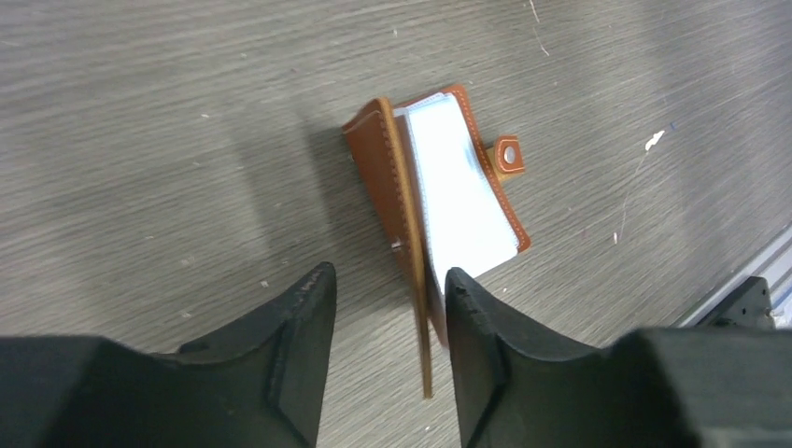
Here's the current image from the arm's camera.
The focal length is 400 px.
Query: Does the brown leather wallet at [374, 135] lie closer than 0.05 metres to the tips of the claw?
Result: Nope
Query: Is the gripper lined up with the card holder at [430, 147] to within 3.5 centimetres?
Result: Yep
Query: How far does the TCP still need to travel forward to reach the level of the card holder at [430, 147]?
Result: 3.4 inches
